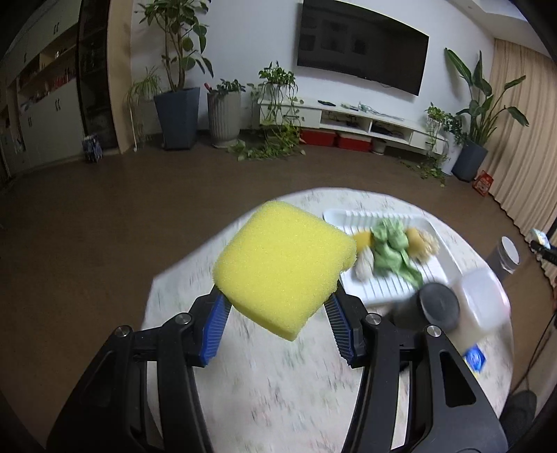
Tell me which of the surface at 253,160 and the surface at 163,301 sits nearer to the lens. The surface at 163,301.
Judging by depth only, is the surface at 237,114 nearer to the viewer than the surface at 134,283? (yes/no) No.
what is distance of the surface at 253,114 to the camera
Measure in m. About 1.69 metres.
Where along the depth axis is the surface at 244,157, counting from the camera? Measure in m. About 1.62 metres.
What's the z-distance of the surface at 290,90 from the camera? Measure in m. About 1.52 metres.
The surface at 163,301 and the surface at 134,283: distance? Measure in m. About 0.69 metres.
What's the straight distance from the surface at 290,90 over to the surface at 253,114? Measure in m. About 0.39 metres.
